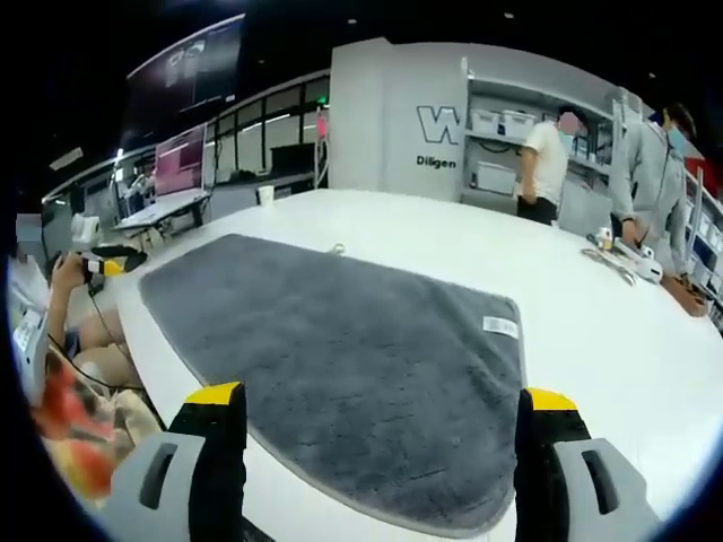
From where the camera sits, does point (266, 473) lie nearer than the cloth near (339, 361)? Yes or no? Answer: yes
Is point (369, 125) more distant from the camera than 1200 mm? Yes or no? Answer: yes
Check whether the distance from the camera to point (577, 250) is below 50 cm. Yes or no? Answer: no
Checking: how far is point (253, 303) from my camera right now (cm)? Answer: 32.0 cm
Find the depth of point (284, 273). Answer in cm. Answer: 39.8 cm
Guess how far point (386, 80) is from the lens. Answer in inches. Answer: 81.4 in
